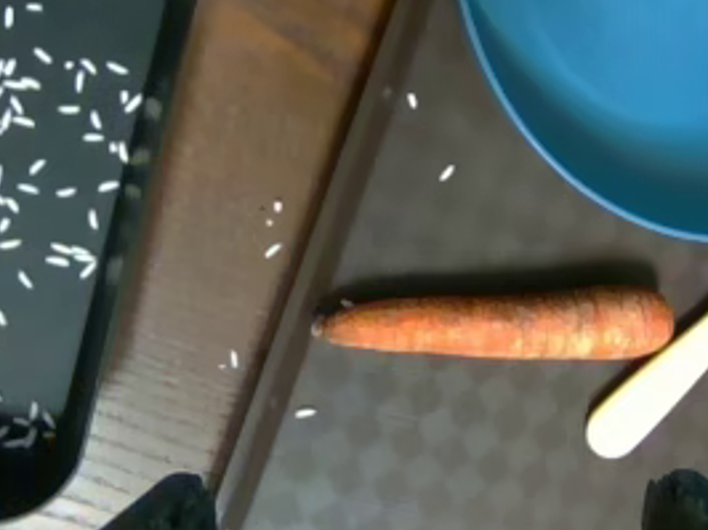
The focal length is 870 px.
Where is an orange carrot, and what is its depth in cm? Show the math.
Pixel: (605, 320)
Edges: (318, 323), (672, 323)
Span in the image = 672 − 318 = 354 px
Real span ≈ 13.0 cm
Distance from the camera = focal length × real span ÷ span in the image = 870 × 13.0 ÷ 354 = 31.9 cm
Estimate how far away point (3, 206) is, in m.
0.274
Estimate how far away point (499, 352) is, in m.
0.305
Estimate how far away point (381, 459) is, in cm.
31.3
